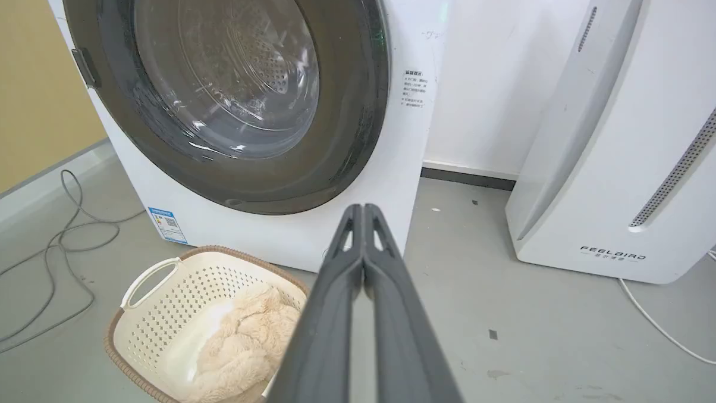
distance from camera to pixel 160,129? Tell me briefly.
Around 49.9 centimetres.
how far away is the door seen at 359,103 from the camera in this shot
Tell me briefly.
Looks like 36.5 centimetres.
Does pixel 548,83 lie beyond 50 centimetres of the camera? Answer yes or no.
yes
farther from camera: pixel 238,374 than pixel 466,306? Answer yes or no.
no
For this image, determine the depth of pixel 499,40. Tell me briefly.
Maybe 73.8 centimetres.
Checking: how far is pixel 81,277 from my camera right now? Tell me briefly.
Roughly 69.4 centimetres from the viewpoint.
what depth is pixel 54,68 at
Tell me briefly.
Roughly 86.1 centimetres from the viewpoint.
